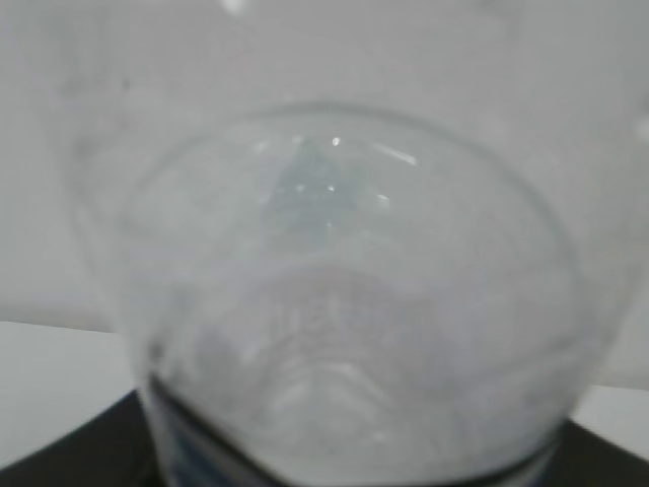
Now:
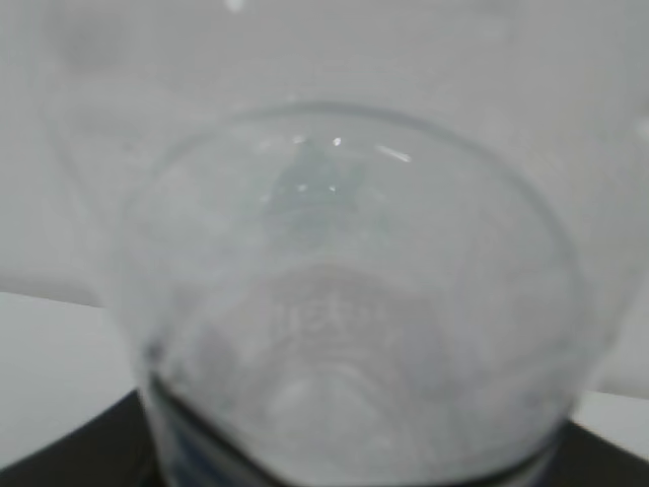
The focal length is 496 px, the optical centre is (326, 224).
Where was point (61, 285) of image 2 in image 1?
[50, 309]
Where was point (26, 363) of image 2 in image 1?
[24, 387]
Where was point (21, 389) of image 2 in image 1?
[21, 411]
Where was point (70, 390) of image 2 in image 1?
[66, 409]
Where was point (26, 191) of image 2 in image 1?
[12, 224]
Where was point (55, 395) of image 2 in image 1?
[53, 415]
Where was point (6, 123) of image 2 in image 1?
out of view
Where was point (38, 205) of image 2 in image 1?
[23, 237]
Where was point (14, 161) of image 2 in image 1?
out of view
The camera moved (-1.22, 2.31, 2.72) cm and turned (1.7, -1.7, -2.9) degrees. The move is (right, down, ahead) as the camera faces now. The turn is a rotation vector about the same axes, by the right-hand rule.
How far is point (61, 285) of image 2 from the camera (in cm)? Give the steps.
In image 1: (50, 309)
Lens distortion: small
Without the rotation = (50, 309) rotated by (-1.7, 1.7, 2.9) degrees = (63, 309)
Parallax in y = 309 − 285 = 24 px
Pixels from centre = 309 − 224 = 85 px
Depth = (focal length × move down − pixels from centre × move ahead) ÷ parallax = (496 × 2.31 − 85 × 2.72) ÷ 24 = (1145.76 − 231.2) ÷ 24 = 914.56 ÷ 24 = 38.1 cm
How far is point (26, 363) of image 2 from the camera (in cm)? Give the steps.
In image 1: (24, 387)
Lens distortion: small
Without the rotation = (24, 387) rotated by (-1.7, 1.7, 2.9) degrees = (33, 385)
Parallax in y = 385 − 363 = 22 px
Pixels from centre = 385 − 224 = 161 px
Depth = (focal length × move down − pixels from centre × move ahead) ÷ parallax = (496 × 2.31 − 161 × 2.72) ÷ 22 = (1145.76 − 437.92) ÷ 22 = 707.84 ÷ 22 = 32.2 cm
